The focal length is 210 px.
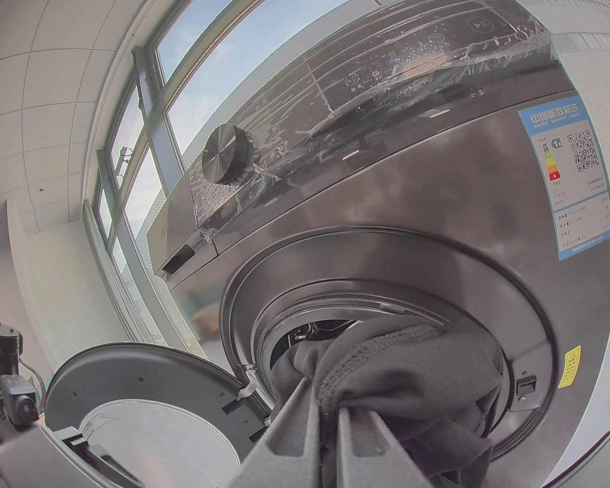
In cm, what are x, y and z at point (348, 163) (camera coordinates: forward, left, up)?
(14.9, -3.1, 6.0)

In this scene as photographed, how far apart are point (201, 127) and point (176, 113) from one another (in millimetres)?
376

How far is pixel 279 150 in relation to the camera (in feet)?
0.546

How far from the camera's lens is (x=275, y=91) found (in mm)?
167

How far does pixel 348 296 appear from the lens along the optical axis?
186 millimetres

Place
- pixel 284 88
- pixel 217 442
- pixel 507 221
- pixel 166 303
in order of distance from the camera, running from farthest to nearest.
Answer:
pixel 166 303 > pixel 217 442 > pixel 284 88 > pixel 507 221

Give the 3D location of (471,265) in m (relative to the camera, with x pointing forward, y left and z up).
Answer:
(0.126, -0.124, -0.013)

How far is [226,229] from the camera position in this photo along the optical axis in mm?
226

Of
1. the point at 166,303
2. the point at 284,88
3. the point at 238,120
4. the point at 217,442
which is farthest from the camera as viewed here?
the point at 166,303

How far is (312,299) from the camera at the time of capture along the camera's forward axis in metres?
0.206

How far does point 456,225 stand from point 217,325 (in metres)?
0.338

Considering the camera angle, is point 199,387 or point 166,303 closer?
point 199,387

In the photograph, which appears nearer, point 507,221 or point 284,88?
point 507,221

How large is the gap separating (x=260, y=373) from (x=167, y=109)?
1837 mm

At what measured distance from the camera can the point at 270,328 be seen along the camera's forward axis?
0.246m

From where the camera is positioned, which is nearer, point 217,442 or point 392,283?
point 392,283

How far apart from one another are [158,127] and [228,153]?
1.632 metres

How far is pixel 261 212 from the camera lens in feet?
0.647

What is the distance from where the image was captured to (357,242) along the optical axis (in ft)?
0.545

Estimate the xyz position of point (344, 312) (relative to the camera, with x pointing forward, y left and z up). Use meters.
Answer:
(0.189, -0.037, -0.064)

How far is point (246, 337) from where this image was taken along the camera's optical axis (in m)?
0.284

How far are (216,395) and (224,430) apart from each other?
0.069 m

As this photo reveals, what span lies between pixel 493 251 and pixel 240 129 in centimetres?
23.9
